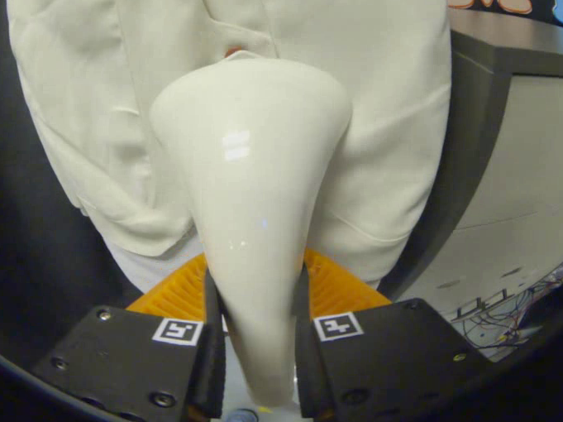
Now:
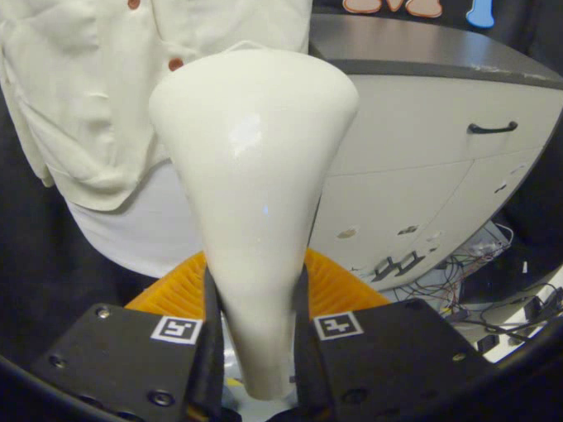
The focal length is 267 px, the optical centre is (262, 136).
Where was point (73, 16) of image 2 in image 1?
[88, 1]
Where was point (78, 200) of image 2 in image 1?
[115, 240]
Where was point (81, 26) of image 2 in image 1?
[98, 14]
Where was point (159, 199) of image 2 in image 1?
hidden
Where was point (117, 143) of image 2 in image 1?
[155, 178]
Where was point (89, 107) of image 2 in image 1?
[116, 126]
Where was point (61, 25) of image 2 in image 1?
[74, 15]
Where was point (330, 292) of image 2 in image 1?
on the gripper
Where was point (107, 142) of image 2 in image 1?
[143, 176]
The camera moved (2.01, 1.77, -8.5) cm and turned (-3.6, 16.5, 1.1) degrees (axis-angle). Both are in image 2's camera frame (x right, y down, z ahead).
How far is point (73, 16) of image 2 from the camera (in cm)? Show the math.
In image 1: (88, 1)
Lens distortion: too large to triangulate
Depth ≈ 16.7 cm
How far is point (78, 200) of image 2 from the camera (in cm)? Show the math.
In image 1: (115, 240)
Lens distortion: too large to triangulate
Depth ≈ 27.8 cm
